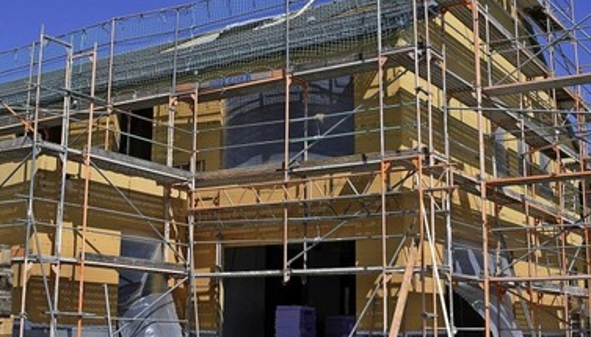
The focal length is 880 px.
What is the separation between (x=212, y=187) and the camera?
56.2 feet

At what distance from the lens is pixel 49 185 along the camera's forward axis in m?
15.9

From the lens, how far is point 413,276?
48.7 feet

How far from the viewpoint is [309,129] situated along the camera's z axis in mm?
17305

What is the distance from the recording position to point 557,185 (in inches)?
872

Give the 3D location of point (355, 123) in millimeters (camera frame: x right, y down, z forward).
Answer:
(1132, -867, 16802)

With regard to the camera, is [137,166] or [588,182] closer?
[137,166]

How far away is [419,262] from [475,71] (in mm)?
4726

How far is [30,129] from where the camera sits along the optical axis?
16206 mm

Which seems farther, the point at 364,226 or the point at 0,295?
the point at 364,226

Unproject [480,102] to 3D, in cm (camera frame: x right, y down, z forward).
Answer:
(361, -129, 1735)

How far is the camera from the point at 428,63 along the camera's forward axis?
1495cm

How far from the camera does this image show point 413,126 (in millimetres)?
15891

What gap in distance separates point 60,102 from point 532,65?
11143 mm

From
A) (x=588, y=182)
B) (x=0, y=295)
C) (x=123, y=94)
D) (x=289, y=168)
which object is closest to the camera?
(x=0, y=295)

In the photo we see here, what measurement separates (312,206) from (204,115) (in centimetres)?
340

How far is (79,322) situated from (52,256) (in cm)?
118

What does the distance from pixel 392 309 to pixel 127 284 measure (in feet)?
16.7

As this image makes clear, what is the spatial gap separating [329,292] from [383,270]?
5.60 meters

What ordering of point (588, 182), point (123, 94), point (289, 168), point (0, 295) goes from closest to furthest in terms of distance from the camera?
point (0, 295)
point (289, 168)
point (123, 94)
point (588, 182)

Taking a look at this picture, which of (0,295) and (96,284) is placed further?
(96,284)

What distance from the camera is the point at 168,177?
16742mm

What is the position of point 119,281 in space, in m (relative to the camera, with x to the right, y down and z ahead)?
(-3.33, 2.14, 16.71)
